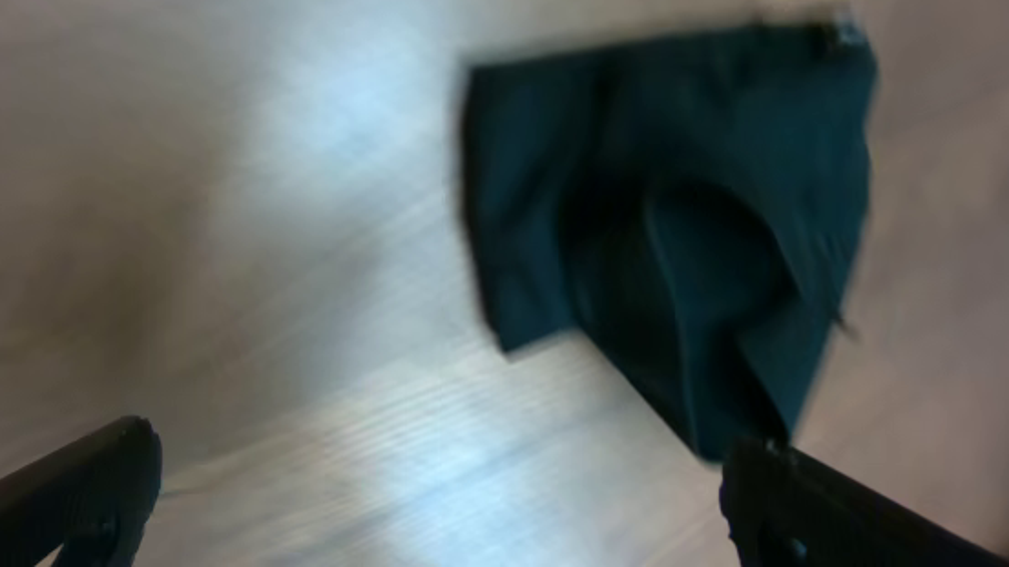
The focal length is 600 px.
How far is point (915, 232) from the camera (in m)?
0.401
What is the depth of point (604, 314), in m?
0.307
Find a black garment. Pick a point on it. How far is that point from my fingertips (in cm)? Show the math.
Where the fingertips would meet: at (437, 449), depth ≈ 9.5 cm
Black garment: at (666, 150), depth ≈ 28.7 cm
Ahead = object depth - fingertip depth = 28.7 - 9.5 = 19.2 cm
Right of the fingertips ≈ 10.9 cm
Down from the fingertips ≈ -7.7 cm
Distance = √(ahead² + right² + down²) = √(19.2² + 10.9² + (-7.7)²) = 23.4 cm
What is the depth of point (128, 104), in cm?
27.0
